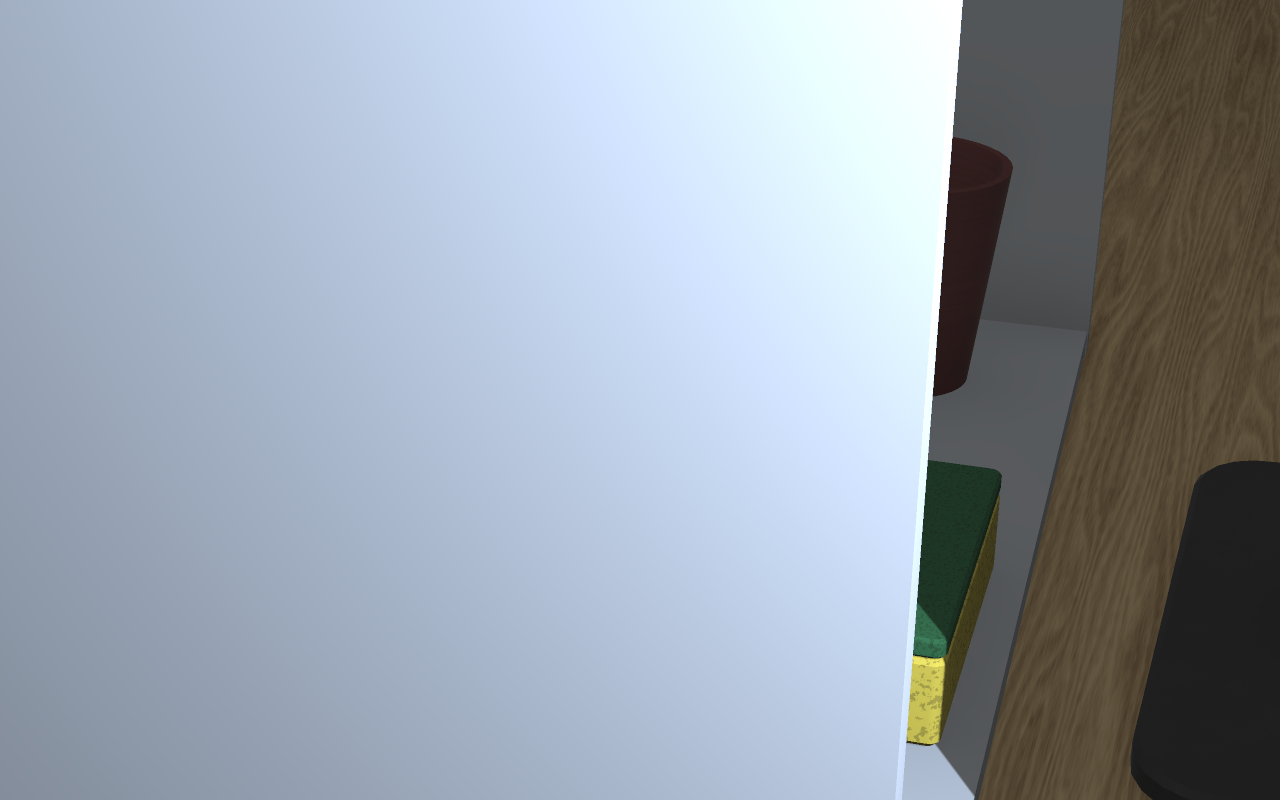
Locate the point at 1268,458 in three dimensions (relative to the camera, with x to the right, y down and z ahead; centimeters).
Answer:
(22.5, 2.1, 84.2)

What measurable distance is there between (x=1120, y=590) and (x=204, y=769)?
377 mm

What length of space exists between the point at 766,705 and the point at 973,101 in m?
0.513

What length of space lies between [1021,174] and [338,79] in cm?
54.5

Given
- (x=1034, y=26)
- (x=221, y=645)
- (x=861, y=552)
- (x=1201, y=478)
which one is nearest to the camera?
(x=861, y=552)

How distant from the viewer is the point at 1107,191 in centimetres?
110.1

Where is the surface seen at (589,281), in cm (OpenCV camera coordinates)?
(-0.9, -2.0, 39.7)

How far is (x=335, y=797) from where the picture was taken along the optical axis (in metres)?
0.455

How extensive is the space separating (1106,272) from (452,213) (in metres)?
0.651

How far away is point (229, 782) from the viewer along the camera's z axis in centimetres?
46.1

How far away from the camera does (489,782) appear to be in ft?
1.457

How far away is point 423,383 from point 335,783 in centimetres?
9.0

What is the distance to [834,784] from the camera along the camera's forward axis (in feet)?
1.392

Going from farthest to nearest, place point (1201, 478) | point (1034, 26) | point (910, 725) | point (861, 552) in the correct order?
1. point (1034, 26)
2. point (1201, 478)
3. point (910, 725)
4. point (861, 552)

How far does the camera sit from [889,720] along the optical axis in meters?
0.416

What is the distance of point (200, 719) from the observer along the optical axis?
45.6cm

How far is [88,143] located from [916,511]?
157mm

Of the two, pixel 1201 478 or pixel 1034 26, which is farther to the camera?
pixel 1034 26

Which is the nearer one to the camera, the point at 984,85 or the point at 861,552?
the point at 861,552

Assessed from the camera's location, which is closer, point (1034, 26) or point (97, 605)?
point (97, 605)

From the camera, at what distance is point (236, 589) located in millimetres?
441

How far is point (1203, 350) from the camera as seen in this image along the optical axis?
3.053 feet

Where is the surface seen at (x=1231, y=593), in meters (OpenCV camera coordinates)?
(0.184, 0.060, 0.731)
